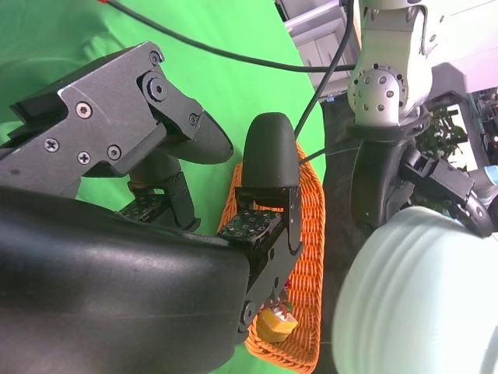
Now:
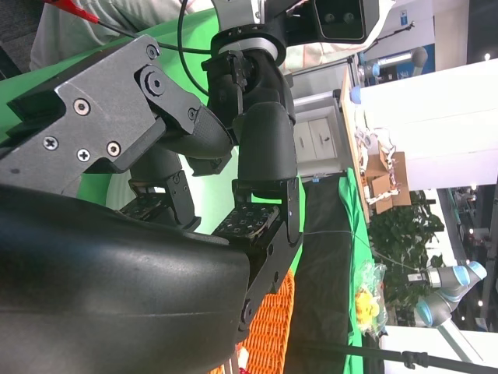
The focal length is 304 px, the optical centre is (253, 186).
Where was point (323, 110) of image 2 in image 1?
[330, 24]
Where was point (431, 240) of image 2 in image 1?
[454, 152]
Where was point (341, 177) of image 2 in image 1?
hidden
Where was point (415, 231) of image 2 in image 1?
[436, 146]
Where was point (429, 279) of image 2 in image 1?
hidden
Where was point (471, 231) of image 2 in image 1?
[495, 138]
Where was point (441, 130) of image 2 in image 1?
[465, 26]
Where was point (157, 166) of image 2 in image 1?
moved
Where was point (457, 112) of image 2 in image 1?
[485, 0]
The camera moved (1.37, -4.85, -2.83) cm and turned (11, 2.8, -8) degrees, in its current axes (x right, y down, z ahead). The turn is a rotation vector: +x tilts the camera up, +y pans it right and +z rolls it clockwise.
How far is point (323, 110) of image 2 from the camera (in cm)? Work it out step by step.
In image 1: (330, 24)
Lens distortion: small
Without the rotation = (330, 24) rotated by (-11, -2.8, 8) degrees = (325, 104)
Shift in y = 104 − 110 = -6 px, too small to triangulate
Depth by eye ≈ 221.9 cm
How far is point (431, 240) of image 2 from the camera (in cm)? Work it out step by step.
In image 1: (454, 152)
Lens distortion: small
Without the rotation = (454, 152) rotated by (-11, -2.8, 8) degrees = (433, 237)
Shift in y = 237 − 240 = -3 px, too small to triangulate
Depth by eye ≈ 436.0 cm
